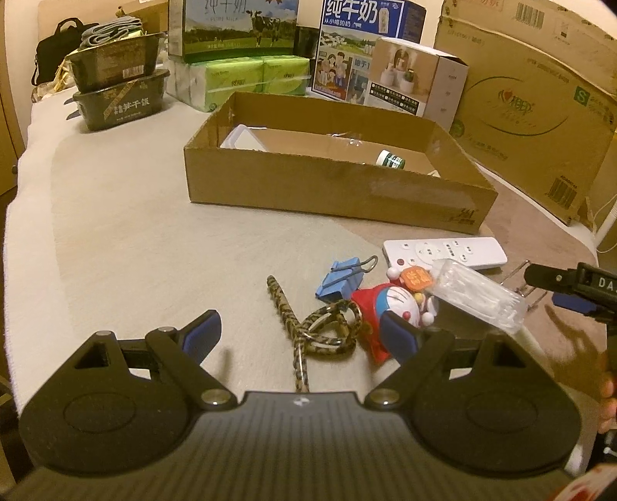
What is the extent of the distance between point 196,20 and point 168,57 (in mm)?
140

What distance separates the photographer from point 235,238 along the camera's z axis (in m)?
0.259

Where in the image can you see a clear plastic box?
(478, 295)

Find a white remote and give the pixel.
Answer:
(444, 253)

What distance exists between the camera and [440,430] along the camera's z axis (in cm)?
4.5

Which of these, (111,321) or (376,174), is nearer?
(111,321)

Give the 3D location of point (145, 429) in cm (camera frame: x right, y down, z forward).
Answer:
(-3.2, 3.8, 4.4)

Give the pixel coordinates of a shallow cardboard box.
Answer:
(332, 189)

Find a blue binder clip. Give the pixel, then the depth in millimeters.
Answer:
(339,279), 218 millimeters

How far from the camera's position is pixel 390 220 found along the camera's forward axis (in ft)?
0.978

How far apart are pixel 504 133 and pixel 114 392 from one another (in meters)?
0.617

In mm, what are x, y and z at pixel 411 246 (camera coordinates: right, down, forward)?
(106, 2, 262)

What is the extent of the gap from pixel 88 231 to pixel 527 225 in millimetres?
590

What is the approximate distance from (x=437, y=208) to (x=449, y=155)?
14.9cm

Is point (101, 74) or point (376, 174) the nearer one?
point (376, 174)

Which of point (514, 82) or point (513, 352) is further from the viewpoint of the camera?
point (514, 82)

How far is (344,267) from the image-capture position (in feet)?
0.752

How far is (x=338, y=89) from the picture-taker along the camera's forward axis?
23.86 inches

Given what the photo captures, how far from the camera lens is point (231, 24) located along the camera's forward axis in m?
0.443

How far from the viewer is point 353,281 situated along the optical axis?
0.222 m

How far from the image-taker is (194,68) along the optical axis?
44.9 centimetres

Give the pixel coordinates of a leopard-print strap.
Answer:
(305,328)

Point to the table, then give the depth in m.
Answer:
(116, 216), 0.262 m
